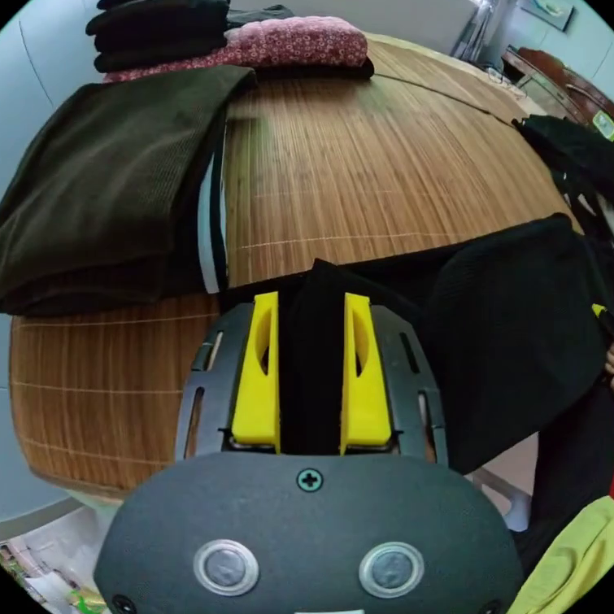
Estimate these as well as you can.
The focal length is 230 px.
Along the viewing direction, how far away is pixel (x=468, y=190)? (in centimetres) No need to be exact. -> 30 cm
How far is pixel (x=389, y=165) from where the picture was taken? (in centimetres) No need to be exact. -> 29 cm
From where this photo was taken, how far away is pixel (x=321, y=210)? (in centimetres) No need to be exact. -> 25 cm
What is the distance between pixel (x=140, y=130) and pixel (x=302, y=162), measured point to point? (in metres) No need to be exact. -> 0.21 m
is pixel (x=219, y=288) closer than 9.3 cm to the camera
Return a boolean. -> false
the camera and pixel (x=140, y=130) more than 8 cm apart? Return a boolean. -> true
